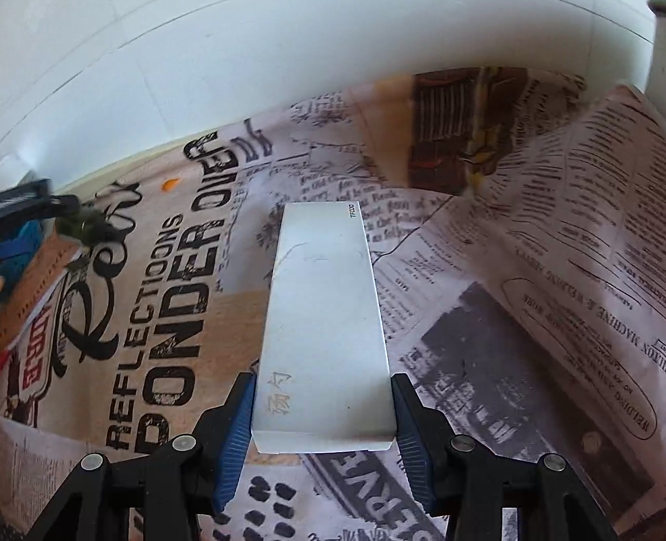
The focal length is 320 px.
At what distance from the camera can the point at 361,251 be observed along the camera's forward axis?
156mm

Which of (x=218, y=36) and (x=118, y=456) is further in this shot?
(x=218, y=36)

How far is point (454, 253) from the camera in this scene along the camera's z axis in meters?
0.19

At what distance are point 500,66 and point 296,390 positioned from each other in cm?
29.4

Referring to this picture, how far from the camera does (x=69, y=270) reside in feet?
0.80

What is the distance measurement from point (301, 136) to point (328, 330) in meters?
0.20

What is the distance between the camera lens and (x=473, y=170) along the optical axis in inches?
9.07

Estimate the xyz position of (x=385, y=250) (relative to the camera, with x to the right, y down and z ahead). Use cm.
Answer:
(3.2, -1.2, 19.6)

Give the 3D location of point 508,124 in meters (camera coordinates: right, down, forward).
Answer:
(0.155, -0.132, 0.231)

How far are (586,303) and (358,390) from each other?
119 mm

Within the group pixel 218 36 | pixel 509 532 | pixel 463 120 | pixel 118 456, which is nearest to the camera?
pixel 509 532

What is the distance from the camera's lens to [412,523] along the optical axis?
0.339 ft

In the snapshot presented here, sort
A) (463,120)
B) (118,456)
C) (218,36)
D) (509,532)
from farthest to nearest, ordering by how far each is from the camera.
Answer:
1. (463,120)
2. (218,36)
3. (118,456)
4. (509,532)

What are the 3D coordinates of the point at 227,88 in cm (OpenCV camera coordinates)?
(-9.1, -16.5, 24.1)

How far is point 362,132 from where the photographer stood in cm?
25.9

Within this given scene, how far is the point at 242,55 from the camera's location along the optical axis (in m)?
0.22

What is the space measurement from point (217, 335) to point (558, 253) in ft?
0.65

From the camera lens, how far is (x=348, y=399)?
105 mm

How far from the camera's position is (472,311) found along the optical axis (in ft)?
0.53

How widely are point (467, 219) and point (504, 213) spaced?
0.088ft

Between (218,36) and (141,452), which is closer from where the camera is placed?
(141,452)

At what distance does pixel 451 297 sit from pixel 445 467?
0.389ft

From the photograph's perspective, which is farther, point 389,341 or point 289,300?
point 389,341
